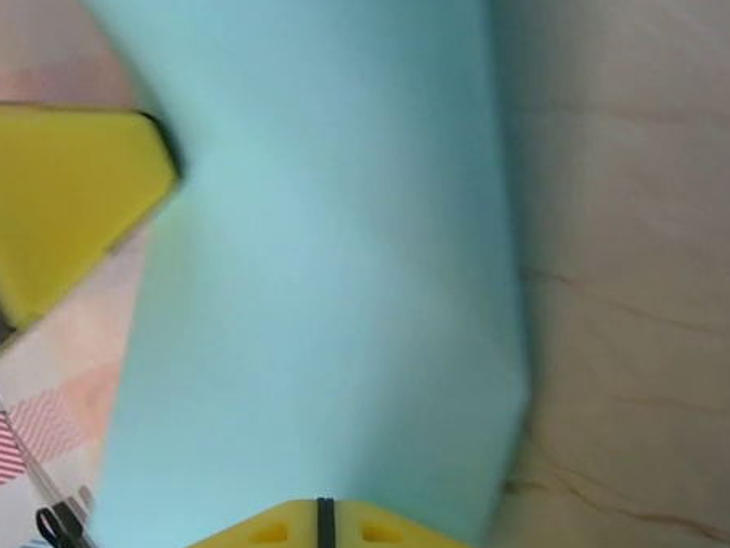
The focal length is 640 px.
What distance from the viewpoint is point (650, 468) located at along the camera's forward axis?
0.065 m

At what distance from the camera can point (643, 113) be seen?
5.4 centimetres

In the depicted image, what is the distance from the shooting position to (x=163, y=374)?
17.4 cm

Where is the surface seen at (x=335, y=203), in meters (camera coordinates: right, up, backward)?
(-0.004, 0.010, -0.090)

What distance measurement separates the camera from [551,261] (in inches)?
2.58

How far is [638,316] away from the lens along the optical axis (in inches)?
2.38

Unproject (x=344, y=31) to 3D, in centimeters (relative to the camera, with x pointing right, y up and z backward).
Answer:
(-0.3, 2.9, -7.7)

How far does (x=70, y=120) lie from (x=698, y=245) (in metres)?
0.092

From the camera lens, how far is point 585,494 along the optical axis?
0.240 feet

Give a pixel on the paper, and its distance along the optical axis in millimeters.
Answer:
(326, 231), 94 millimeters

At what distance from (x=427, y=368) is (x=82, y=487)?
1.268ft

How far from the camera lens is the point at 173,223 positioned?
0.131 m

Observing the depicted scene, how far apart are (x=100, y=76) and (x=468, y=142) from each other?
98 millimetres

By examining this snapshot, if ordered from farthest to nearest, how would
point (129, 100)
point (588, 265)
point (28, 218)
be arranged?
point (129, 100), point (28, 218), point (588, 265)

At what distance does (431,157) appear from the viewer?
0.073 meters

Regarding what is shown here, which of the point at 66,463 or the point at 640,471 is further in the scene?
the point at 66,463

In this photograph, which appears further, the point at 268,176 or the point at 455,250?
the point at 268,176

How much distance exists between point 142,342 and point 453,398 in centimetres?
11.8
